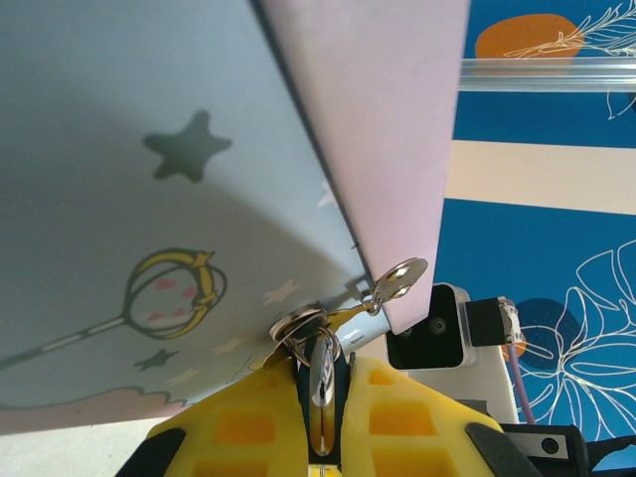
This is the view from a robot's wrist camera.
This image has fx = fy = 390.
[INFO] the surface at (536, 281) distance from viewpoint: 62.8 cm
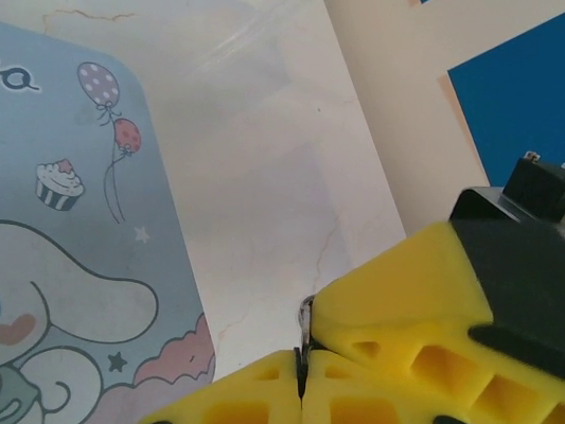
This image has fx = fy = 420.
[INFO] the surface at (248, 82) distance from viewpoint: 38.6 cm
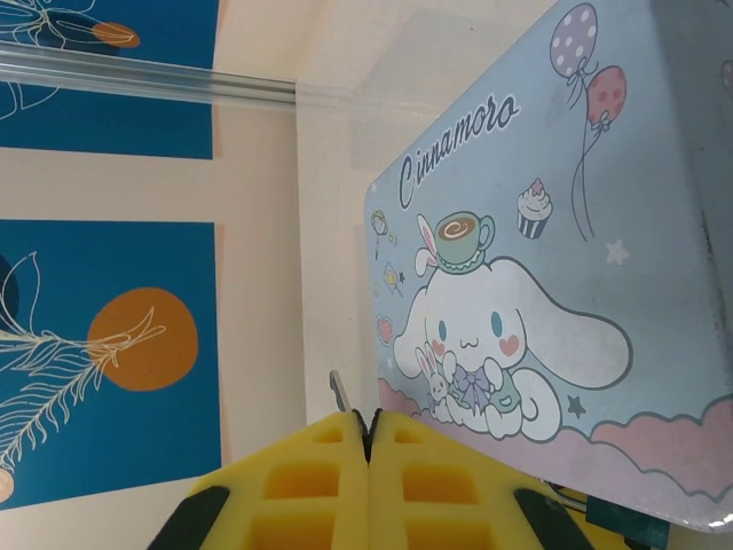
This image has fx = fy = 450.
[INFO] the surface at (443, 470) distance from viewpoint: 7.1 cm
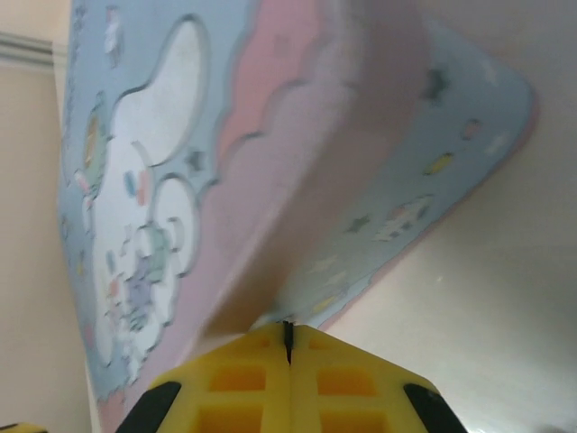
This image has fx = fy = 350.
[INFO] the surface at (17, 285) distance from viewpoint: 57.0 cm
